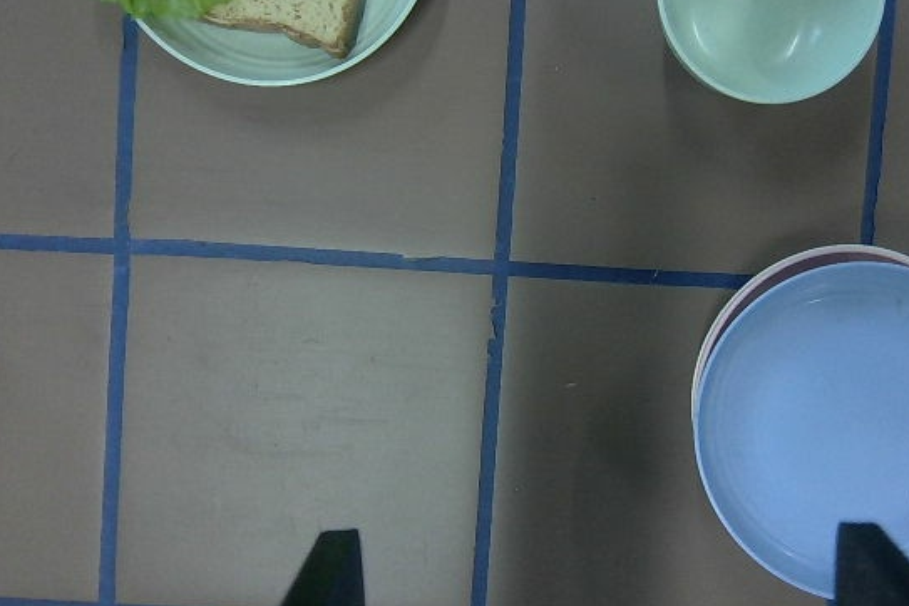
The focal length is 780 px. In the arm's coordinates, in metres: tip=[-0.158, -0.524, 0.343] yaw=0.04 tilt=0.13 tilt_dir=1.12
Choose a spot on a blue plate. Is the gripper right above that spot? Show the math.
Blue plate: pixel (866, 395)
Spot straight below the gripper: (526, 352)
Offset right in the image ≈ 0.225 m
Offset up in the image ≈ -0.034 m
Image right, in the arm's axes = (cos(yaw), sin(yaw)) = (cos(0.04), sin(0.04)) = (0.999, 0.040)
Image up, in the arm's axes = (-sin(yaw), cos(yaw)) = (-0.040, 0.999)
Move = offset right × image right + offset up × image up = 0.225 × (0.999, 0.040) + (-0.034) × (-0.040, 0.999) = (0.226, -0.025) m
Goal = tip + move = (-0.158, -0.524) + (0.226, -0.025) = (0.068, -0.549) m
Distance to move = √(0.226² + (-0.025)²) = 0.227 m
Lined up (within 0.02 m)? 0.227 ≥ 0.02, so no
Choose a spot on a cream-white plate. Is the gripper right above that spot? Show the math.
Cream-white plate: pixel (245, 57)
Spot straight below the gripper: (526, 352)
Offset right in the image ≈ -0.171 m
Offset up in the image ≈ 0.191 m
Image right, in the arm's axes = (cos(yaw), sin(yaw)) = (cos(0.04), sin(0.04)) = (0.999, 0.040)
Image up, in the arm's axes = (-sin(yaw), cos(yaw)) = (-0.040, 0.999)
Move = offset right × image right + offset up × image up = -0.171 × (0.999, 0.040) + 0.191 × (-0.040, 0.999) = (-0.178, 0.184) m
Goal = tip + move = (-0.158, -0.524) + (-0.178, 0.184) = (-0.336, -0.340) m
Distance to move = √((-0.178)² + 0.184²) = 0.256 m
Lined up (within 0.02 m)? 0.256 ≥ 0.02, so no
